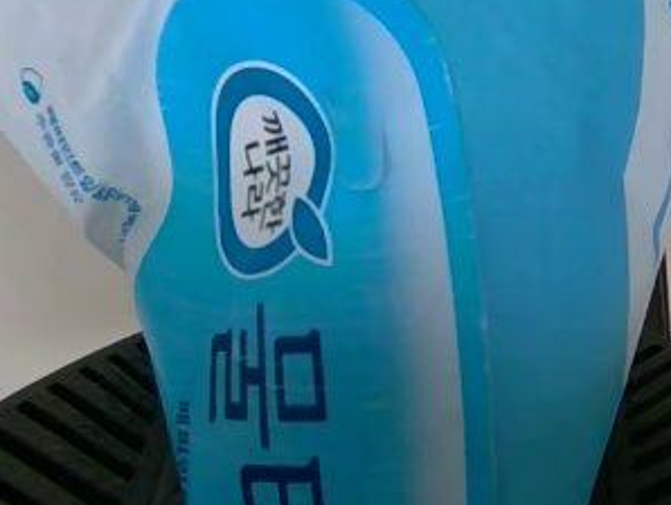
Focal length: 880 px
[request] What's the distance to the point at (x=307, y=422) from the camera position?
(a) 0.13 m
(b) 0.05 m
(c) 0.08 m
(d) 0.21 m
[reply] (c) 0.08 m
[request] i need the depth for the wet wipes pack seen at (x=363, y=163)
(a) 0.05 m
(b) 0.08 m
[reply] (b) 0.08 m
[request] Tell me the distance from the viewpoint to the point at (x=300, y=258).
(a) 0.37 m
(b) 0.08 m
(c) 0.17 m
[reply] (b) 0.08 m
